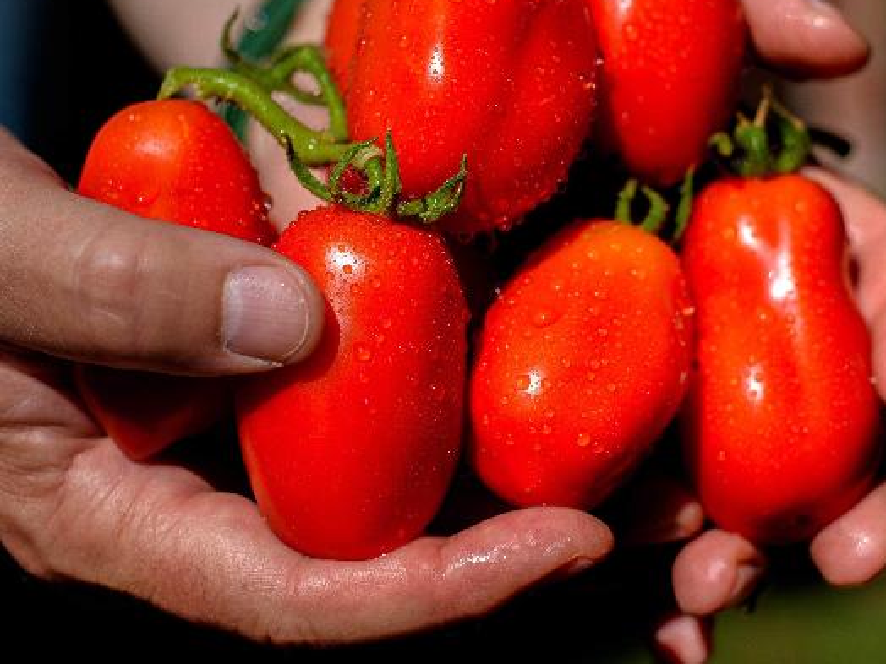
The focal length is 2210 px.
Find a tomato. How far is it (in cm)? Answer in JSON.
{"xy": [776, 360], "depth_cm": 39.3}
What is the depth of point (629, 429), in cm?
37.2
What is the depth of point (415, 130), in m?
0.36
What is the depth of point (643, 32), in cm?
39.3
